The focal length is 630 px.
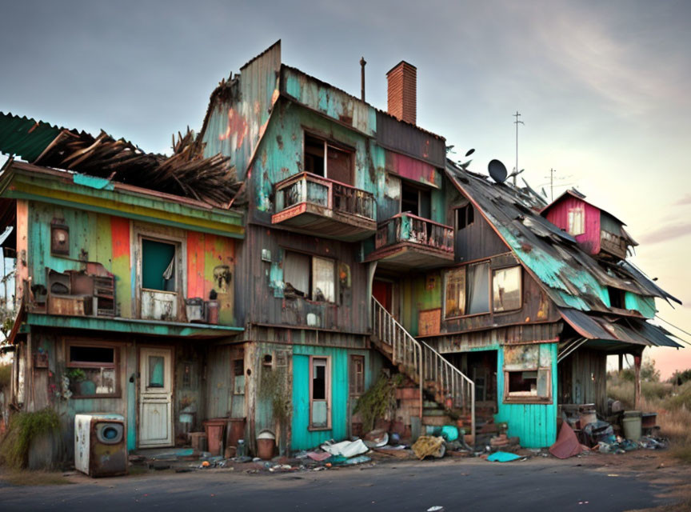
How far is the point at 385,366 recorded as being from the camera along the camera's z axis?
65.8 ft

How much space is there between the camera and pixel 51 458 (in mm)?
13469

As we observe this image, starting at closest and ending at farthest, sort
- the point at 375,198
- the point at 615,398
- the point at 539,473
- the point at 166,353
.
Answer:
the point at 539,473
the point at 166,353
the point at 375,198
the point at 615,398

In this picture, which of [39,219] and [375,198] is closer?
[39,219]

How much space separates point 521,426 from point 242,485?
9.15 m

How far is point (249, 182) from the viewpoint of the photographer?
17.1 meters

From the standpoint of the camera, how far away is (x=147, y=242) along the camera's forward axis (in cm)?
1598

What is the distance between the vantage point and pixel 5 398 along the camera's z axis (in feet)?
56.8

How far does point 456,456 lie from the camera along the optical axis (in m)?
16.5

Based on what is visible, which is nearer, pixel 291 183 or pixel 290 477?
pixel 290 477

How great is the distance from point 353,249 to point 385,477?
8264 millimetres

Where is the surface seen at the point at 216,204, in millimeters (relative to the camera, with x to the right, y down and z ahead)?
(-3508, -1401, 17000)

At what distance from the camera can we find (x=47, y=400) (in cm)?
1376

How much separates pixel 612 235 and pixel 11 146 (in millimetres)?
18696

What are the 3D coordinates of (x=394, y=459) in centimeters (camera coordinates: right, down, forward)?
(128, 530, 1630)

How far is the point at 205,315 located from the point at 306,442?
4.49m

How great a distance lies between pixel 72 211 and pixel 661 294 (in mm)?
19586

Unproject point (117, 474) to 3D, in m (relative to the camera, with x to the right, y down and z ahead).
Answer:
(-4.67, 4.47, 12.79)

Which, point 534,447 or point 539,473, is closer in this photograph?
point 539,473

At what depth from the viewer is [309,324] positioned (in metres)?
17.9

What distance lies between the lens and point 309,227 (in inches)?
695

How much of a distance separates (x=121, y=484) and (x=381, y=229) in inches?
417

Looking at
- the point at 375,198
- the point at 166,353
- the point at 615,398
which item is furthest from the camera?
the point at 615,398
